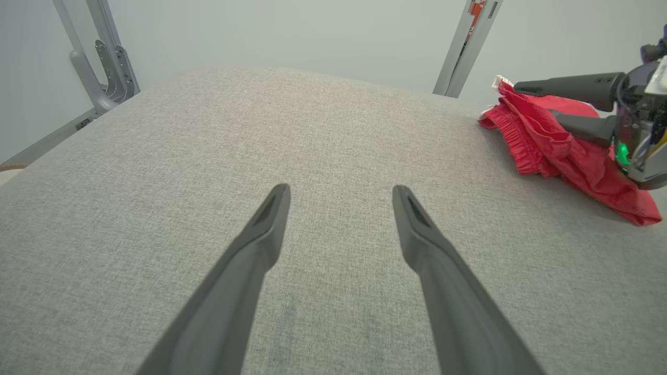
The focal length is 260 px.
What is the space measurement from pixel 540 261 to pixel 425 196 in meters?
0.100

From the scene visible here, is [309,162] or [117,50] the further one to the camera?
[117,50]

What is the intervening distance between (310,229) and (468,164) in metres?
0.186

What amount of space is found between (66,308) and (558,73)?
0.965 m

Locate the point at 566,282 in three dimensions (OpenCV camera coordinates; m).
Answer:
(0.176, 0.079, 0.183)

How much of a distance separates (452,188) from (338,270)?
13.7 cm

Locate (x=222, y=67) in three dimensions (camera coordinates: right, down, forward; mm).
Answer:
(-183, -184, 415)

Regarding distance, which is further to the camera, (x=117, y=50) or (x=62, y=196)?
(x=117, y=50)

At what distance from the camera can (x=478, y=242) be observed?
0.654ft

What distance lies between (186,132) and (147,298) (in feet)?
0.561

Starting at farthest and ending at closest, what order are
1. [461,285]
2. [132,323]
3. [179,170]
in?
[179,170]
[132,323]
[461,285]

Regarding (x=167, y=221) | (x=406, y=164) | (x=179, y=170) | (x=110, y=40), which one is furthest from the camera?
(x=110, y=40)

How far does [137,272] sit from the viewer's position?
0.159m

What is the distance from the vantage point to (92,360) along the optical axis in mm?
127

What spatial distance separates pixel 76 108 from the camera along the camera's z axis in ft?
2.393

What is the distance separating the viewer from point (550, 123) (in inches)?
9.49

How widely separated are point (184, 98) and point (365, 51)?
1.697ft

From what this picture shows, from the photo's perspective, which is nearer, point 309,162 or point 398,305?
point 398,305

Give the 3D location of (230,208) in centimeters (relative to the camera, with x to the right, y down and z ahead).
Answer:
(-8.2, 2.4, 19.9)

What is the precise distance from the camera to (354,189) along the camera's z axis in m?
0.224

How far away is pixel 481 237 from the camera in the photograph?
0.666 feet

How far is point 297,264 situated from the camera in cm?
17.4

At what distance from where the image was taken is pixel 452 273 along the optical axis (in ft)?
0.216
